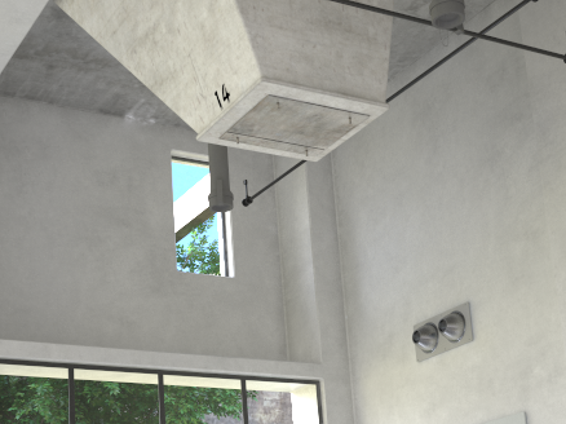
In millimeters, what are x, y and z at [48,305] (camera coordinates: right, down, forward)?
(-2882, 1145, 13820)

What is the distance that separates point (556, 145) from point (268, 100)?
372cm

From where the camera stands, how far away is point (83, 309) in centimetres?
1404

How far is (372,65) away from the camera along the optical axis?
9.56 metres

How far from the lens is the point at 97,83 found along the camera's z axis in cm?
1447

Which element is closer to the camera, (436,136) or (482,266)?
(482,266)

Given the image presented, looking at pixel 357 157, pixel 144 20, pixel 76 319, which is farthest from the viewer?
pixel 357 157

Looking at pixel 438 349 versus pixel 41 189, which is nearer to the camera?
pixel 438 349

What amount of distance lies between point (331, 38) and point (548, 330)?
4.30 meters

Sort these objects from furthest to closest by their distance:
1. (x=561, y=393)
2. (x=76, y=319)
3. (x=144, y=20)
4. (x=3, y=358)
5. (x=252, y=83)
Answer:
(x=76, y=319) → (x=3, y=358) → (x=561, y=393) → (x=144, y=20) → (x=252, y=83)

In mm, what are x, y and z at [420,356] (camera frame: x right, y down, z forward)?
(1652, 1730, 13596)

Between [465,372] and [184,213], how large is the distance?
28915 millimetres

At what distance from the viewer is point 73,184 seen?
14.6 metres

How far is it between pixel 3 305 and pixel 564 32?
7008 mm

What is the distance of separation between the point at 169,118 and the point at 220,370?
3681mm

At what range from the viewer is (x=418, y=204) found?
14.1m

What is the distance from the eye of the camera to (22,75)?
1414 cm

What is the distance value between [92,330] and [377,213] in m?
3.95

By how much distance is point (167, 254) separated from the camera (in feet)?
49.1

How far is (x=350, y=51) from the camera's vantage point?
9492 mm

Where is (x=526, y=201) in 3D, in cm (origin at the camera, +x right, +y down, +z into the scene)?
(262, -10, 1247)

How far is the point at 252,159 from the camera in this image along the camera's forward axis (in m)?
16.2
